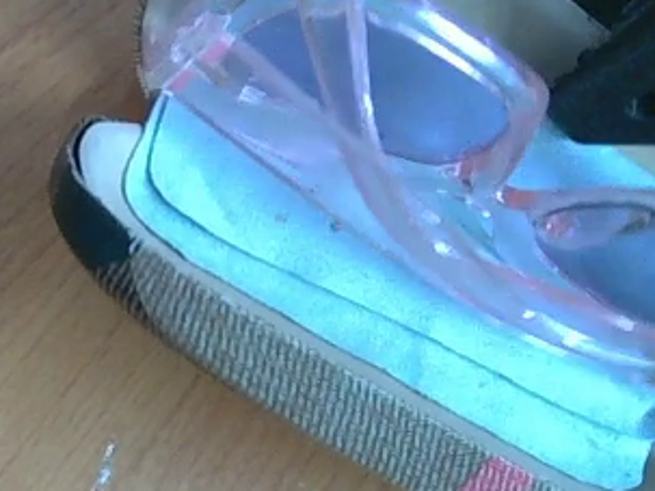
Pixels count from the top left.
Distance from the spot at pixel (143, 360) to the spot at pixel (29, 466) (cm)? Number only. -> 2.7
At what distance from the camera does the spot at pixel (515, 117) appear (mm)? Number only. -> 150
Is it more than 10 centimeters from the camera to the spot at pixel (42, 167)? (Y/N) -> Y.
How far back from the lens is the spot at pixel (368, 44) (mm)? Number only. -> 137
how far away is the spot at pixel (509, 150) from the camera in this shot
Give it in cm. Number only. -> 14.9
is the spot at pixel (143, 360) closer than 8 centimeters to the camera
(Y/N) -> N.
